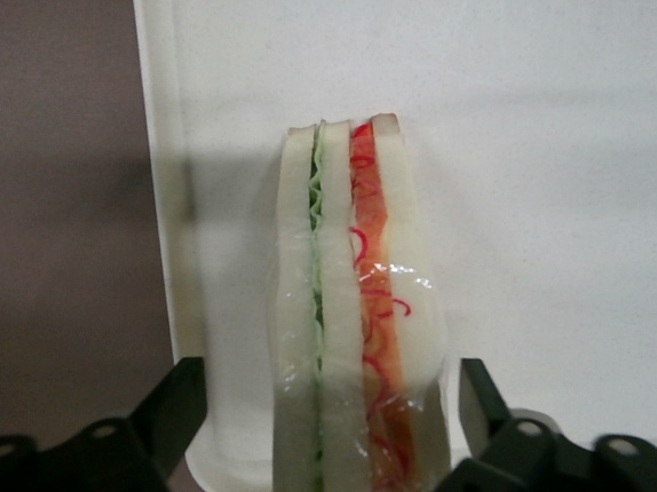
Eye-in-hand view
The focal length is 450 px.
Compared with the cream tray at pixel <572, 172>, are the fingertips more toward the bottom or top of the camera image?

bottom

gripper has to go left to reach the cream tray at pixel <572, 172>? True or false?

false

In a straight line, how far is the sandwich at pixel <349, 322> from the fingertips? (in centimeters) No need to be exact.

4 cm

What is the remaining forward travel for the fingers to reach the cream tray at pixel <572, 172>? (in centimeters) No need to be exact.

5 cm

